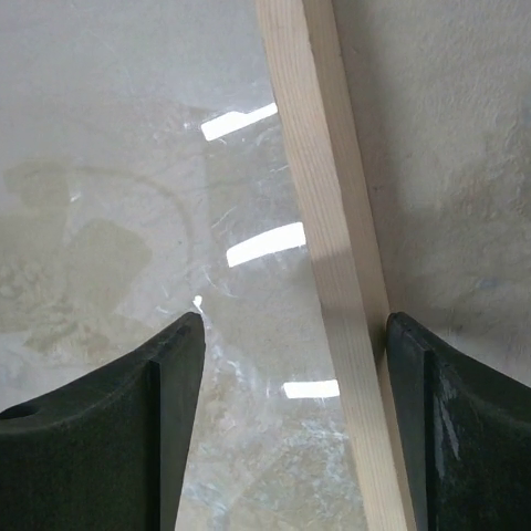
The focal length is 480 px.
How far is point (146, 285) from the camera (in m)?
0.21
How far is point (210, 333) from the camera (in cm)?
19.9
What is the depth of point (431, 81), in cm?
13.4
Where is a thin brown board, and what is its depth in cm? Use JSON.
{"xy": [295, 21], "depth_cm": 13.0}
